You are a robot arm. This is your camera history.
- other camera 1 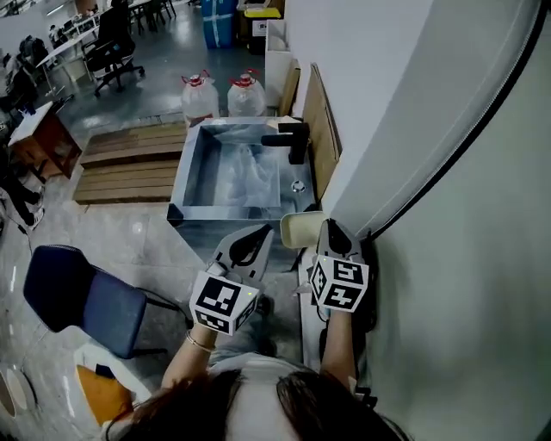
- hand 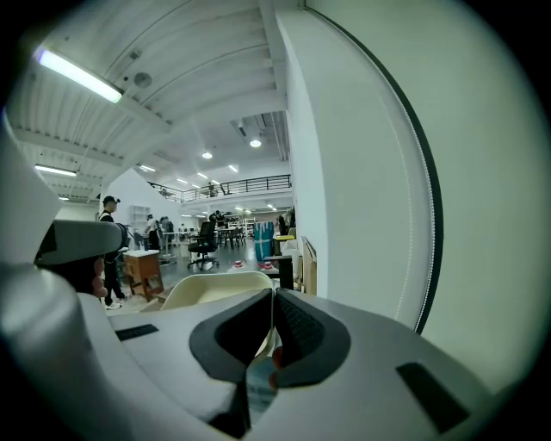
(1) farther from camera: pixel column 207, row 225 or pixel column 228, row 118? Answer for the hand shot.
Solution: Pixel column 207, row 225.
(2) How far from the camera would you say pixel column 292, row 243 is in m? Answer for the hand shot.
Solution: 2.33 m.
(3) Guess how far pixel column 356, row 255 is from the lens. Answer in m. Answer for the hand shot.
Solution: 0.18 m.
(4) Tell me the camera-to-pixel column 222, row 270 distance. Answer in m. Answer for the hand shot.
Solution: 2.50 m.
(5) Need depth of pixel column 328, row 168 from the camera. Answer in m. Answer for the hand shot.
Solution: 0.19 m.
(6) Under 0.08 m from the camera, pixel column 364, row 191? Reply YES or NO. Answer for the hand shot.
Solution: NO.
